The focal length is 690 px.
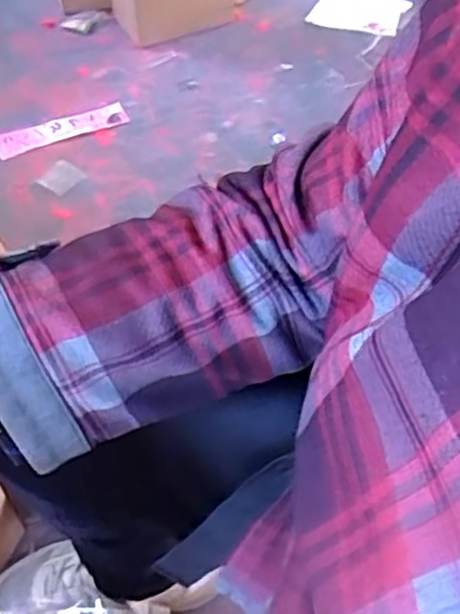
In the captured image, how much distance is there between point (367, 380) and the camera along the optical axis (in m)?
0.277

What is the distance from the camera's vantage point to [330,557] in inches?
10.79

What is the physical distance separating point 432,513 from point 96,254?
0.714 feet

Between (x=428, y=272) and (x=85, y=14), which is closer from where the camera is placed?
(x=428, y=272)

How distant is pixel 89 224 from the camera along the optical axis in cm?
117.4

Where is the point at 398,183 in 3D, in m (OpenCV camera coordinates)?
(0.065, -0.048, 0.264)

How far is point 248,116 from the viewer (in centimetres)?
128.8

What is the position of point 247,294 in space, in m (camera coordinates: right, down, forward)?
(0.010, -0.007, 0.373)

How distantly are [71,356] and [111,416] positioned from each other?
47 mm

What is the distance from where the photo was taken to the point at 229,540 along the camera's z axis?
0.437m

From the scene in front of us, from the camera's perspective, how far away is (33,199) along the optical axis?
1.151 meters

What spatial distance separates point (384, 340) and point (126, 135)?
3.559ft

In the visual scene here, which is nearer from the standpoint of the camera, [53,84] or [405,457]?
[405,457]

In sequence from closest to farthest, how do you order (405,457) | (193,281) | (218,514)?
(405,457) < (193,281) < (218,514)

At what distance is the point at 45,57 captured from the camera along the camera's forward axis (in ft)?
4.569

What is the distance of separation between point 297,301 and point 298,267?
23 mm

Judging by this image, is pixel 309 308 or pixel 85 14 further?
pixel 85 14

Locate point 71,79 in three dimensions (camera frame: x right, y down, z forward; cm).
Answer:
(-31.7, -45.4, 138.2)

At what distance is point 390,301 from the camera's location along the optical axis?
0.988 ft

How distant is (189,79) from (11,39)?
0.361 m

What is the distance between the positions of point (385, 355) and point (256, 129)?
3.521 ft

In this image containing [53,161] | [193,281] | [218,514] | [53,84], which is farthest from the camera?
[53,84]

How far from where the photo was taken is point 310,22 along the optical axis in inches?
59.51
